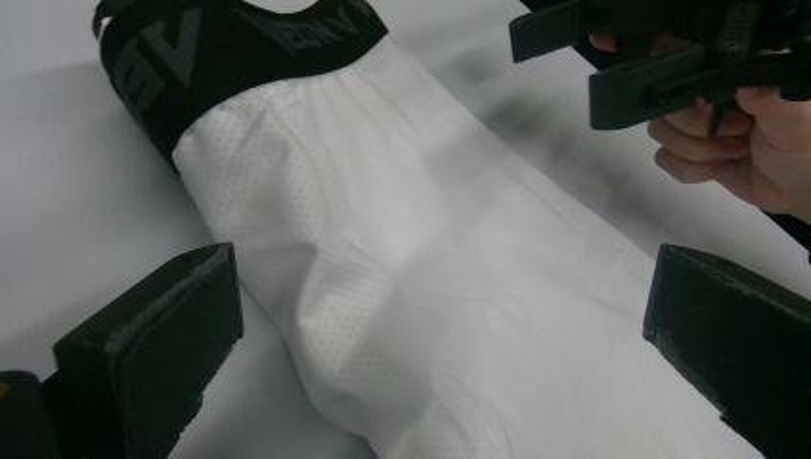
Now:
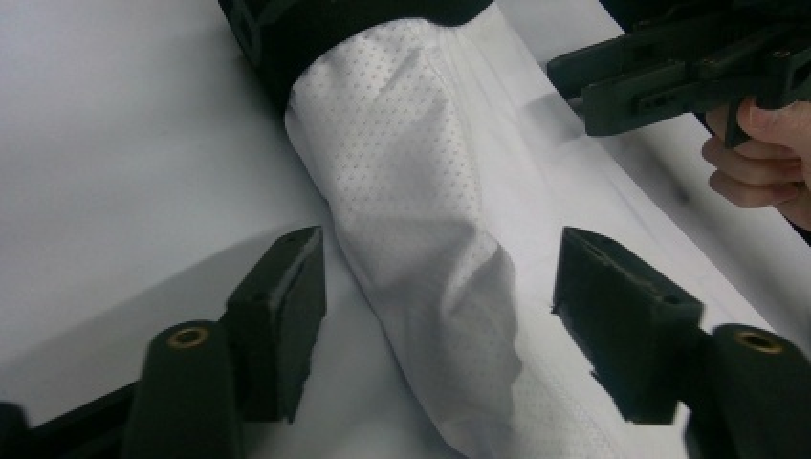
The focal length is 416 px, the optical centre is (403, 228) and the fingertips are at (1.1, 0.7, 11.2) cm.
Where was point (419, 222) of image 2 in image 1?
[280, 248]
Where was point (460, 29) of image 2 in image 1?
[345, 70]
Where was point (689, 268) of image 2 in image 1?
[605, 244]
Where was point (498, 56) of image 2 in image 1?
[391, 82]
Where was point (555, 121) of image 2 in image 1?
[452, 129]
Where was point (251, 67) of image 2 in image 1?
[149, 140]
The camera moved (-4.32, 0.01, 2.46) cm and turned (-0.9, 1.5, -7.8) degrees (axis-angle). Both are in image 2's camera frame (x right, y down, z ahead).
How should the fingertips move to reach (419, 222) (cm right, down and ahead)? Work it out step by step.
Match in image 1: (280, 248)
Lens distortion: small
With the camera's turn undone = (280, 248) rotated by (0.9, -1.5, 7.8) degrees = (267, 224)
Disparity in x = 267 - 419 = -152 px
Pixels from centre = 267 - 403 = -136 px
Depth = (focal length × move right - pixels from centre × move ahead) / disparity = (416 × (-4.32) - (-136) × 2.46) / (-152) = (-1797.12 - (-334.56)) / (-152) = -1462.56 / (-152) = 9.6 cm
Right of the camera = (x - centre x) × depth / focal length = (419 - 403) × 9.6 / 416 = 0.4 cm
Down from the camera = (y - centre y) × depth / focal length = (222 - 228) × 9.6 / 416 = -0.1 cm
Offset = (right, down, depth) - fingertips = (0.4, -0.1, 9.6) - (1.1, 0.7, 11.2) = (-0.7, -0.8, -1.6) cm
Is that point where the fingertips would close? maybe
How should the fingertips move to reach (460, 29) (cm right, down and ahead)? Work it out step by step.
Match in image 1: (345, 70)
Lens distortion: small
With the camera's turn undone = (345, 70) rotated by (0.9, -1.5, 7.8) degrees = (356, 55)
Disparity in x = 356 - 460 = -104 px
Pixels from centre = 356 - 403 = -47 px
Depth = (focal length × move right - pixels from centre × move ahead) / disparity = (416 × (-4.32) - (-47) × 2.46) / (-104) = (-1797.12 - (-115.62)) / (-104) = -1681.5 / (-104) = 16.2 cm
Right of the camera = (x - centre x) × depth / focal length = (460 - 403) × 16.2 / 416 = 2.2 cm
Down from the camera = (y - centre y) × depth / focal length = (29 - 228) × 16.2 / 416 = -7.7 cm
Offset = (right, down, depth) - fingertips = (2.2, -7.7, 16.2) - (1.1, 0.7, 11.2) = (1.1, -8.4, 5.0) cm
Is that point where the fingertips would close? no
